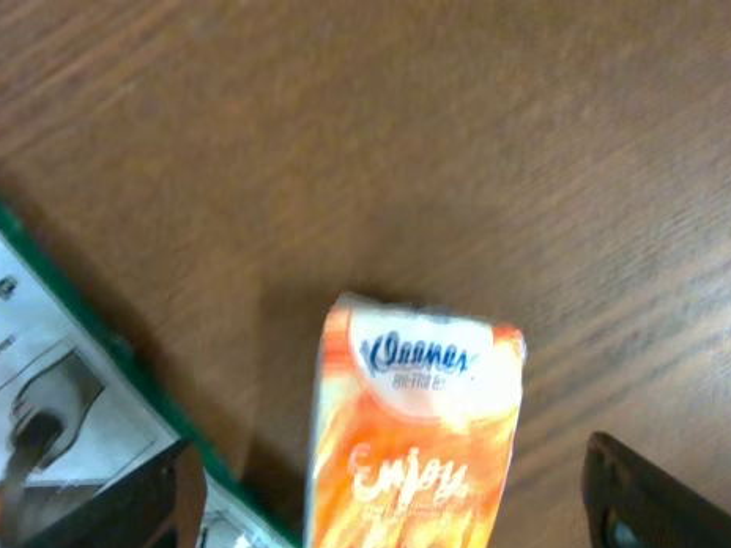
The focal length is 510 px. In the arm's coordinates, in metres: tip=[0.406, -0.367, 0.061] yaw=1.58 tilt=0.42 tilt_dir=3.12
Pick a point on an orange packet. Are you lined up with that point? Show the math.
Orange packet: at (418, 394)
Where the gripper would land: (391, 415)
Error right in the picture ≈ 0.006 m
Error up in the picture ≈ 0.006 m
Picture right, in the arm's axes = (cos(yaw), sin(yaw)) = (cos(1.58), sin(1.58)) = (-0.009, 1.000)
Picture up, in the arm's axes = (-sin(yaw), cos(yaw)) = (-1.000, -0.009)
Move = error right × picture right + error up × picture up = 0.006 × (-0.009, 1.000) + 0.006 × (-1.000, -0.009) = (-0.006, 0.006) m
New position = tip + move = (0.406, -0.367) + (-0.006, 0.006) = (0.400, -0.361) m
Length of the move = √((-0.006)² + 0.006²) = 0.008 m
Lined up (within 0.02 m)? 0.008 < 0.02, so yes
